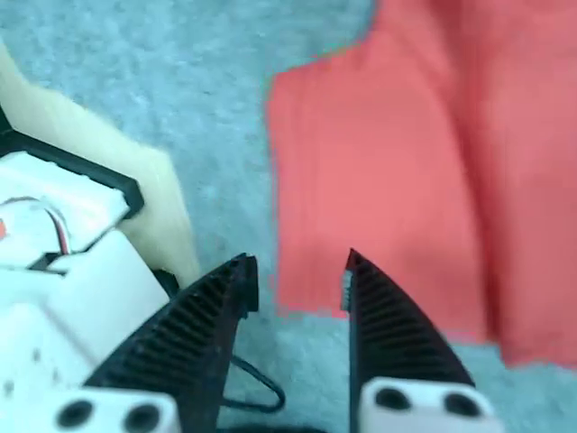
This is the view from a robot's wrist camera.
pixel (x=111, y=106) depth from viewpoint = 16.1 cm
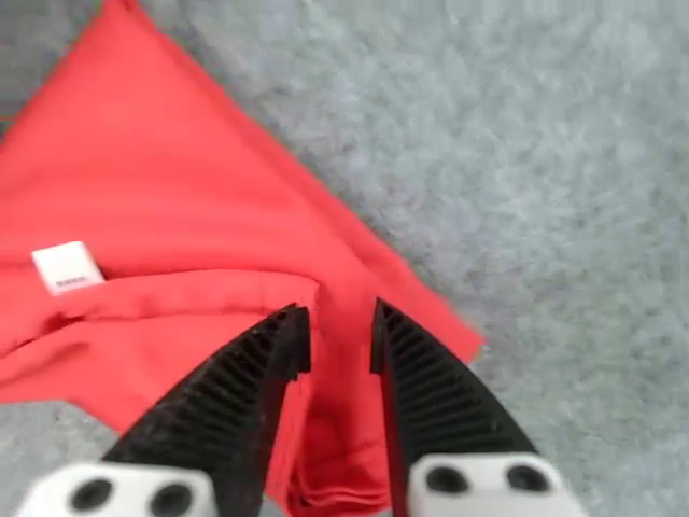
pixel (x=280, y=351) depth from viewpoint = 11.3 cm
